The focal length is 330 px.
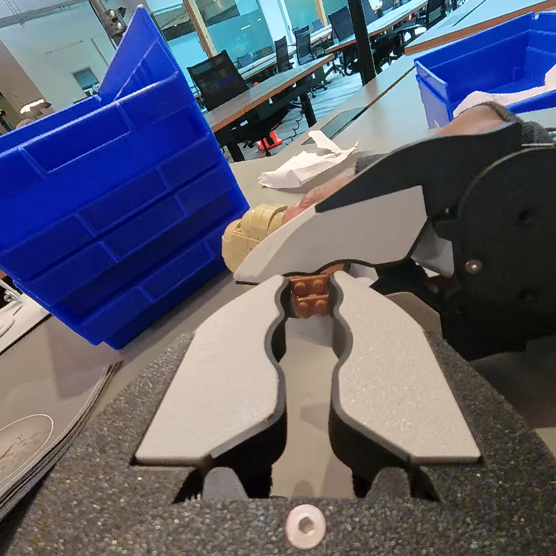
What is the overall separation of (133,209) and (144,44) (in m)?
0.153

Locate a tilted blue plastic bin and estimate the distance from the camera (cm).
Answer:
(87, 215), 28.7 cm

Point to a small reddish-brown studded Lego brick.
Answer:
(310, 299)

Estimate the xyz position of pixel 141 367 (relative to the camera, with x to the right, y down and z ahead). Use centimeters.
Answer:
(-12.1, 8.2, 30.5)

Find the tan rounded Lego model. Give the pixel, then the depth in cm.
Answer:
(252,229), 26.5 cm

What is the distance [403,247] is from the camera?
4.95 inches

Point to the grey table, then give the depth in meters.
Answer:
[380, 109], 0.966 meters

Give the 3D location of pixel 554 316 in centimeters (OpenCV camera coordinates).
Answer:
(10.6, 1.5, 11.5)

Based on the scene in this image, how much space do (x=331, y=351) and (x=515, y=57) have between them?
0.743 metres

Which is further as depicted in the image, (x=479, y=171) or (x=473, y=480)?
(x=479, y=171)

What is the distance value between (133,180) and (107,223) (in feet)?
0.139

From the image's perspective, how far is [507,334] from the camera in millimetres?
125

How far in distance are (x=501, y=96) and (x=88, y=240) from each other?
2.249 ft

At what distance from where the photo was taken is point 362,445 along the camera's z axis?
0.065m

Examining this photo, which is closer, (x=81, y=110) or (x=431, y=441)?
(x=431, y=441)

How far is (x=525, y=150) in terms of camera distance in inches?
4.01

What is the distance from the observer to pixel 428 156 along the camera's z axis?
4.42 inches

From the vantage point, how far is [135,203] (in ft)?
0.999

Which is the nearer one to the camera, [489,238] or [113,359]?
[489,238]

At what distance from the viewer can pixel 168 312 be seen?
365 millimetres

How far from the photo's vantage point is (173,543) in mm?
47
